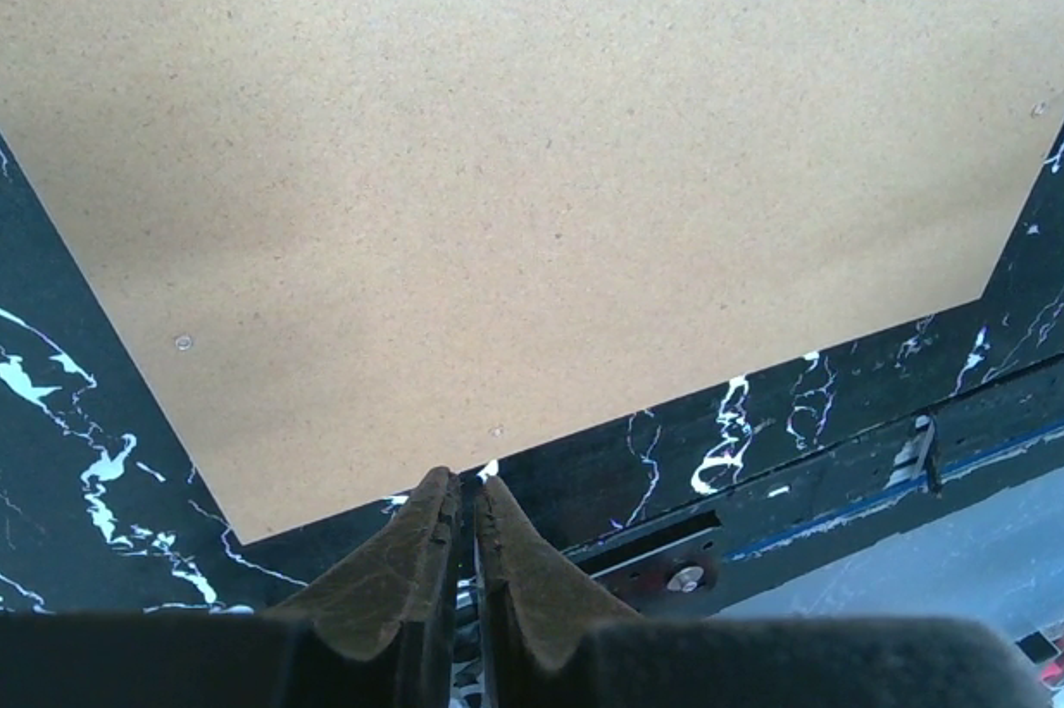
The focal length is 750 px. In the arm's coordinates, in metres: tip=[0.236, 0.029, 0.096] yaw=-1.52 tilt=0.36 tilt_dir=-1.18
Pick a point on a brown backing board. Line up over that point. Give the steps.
Brown backing board: at (497, 202)
Going straight down, the gripper lands at: (372, 275)
Error right in the picture ≈ 0.036 m
Error up in the picture ≈ 0.016 m
Picture right, in the arm's axes = (cos(yaw), sin(yaw)) = (cos(-1.52), sin(-1.52)) = (0.051, -0.999)
Picture up, in the arm's axes = (-sin(yaw), cos(yaw)) = (0.999, 0.051)
Move = error right × picture right + error up × picture up = 0.036 × (0.051, -0.999) + 0.016 × (0.999, 0.051) = (0.018, -0.035) m
New position = tip + move = (0.236, 0.029) + (0.018, -0.035) = (0.254, -0.006) m
Distance to move = √(0.018² + (-0.035)²) = 0.039 m
Lined up to begin with (within 0.02 m)? 0.039 ≥ 0.02, so no
